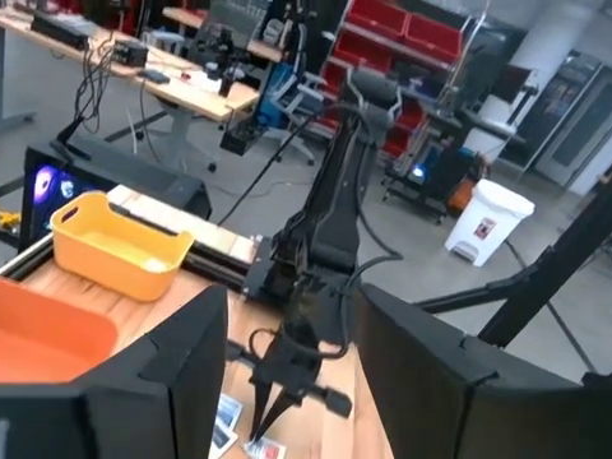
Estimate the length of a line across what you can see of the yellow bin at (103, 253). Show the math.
Actual span ≈ 20.9 cm
Edge pixels: (52, 215), (175, 274)
Span in the image = √((175 - 52)² + (274 - 215)²) = 136 px
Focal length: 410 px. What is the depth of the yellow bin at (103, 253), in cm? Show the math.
Depth = focal length · actual span / span in the image = 410 · 20.9 / 136 = 63.0 cm
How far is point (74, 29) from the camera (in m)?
1.933
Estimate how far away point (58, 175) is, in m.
1.330
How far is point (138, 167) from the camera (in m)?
1.375
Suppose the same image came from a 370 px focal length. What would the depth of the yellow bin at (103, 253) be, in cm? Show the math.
Depth = focal length · actual span / span in the image = 370 · 20.9 / 136 = 56.9 cm
